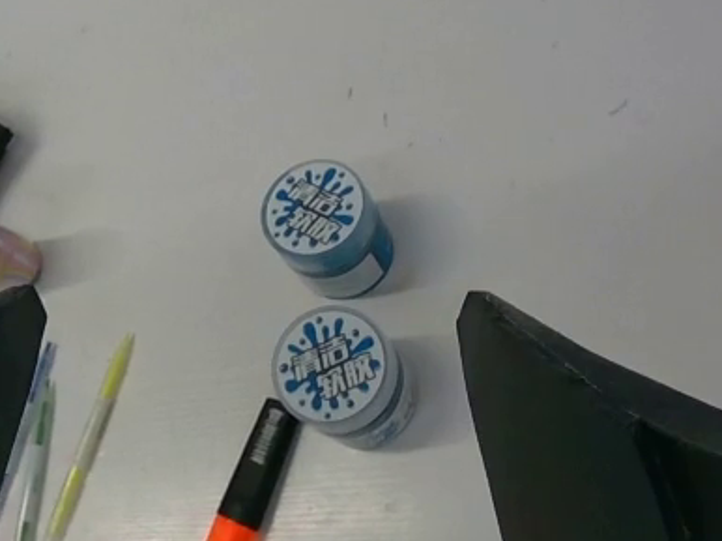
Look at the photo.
On which side, left or right, of the fingers is the green pen @ (x=40, y=442)? Answer: Left
Could you tell me how far to the left or right the yellow pen @ (x=73, y=485) is from the fingers (mm)? Answer: 126 mm left
What's the remaining forward stroke to the green pen @ (x=40, y=442) (mm)? Answer: 120 mm
